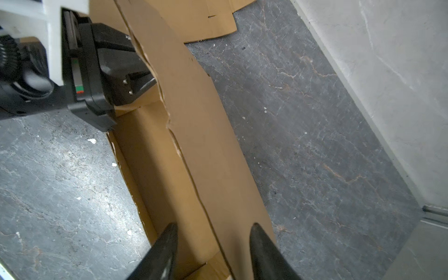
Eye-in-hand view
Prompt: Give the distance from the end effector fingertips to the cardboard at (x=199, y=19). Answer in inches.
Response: 14.2in

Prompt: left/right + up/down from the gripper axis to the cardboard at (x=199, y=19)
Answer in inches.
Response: left by 1.0in and up by 5.9in

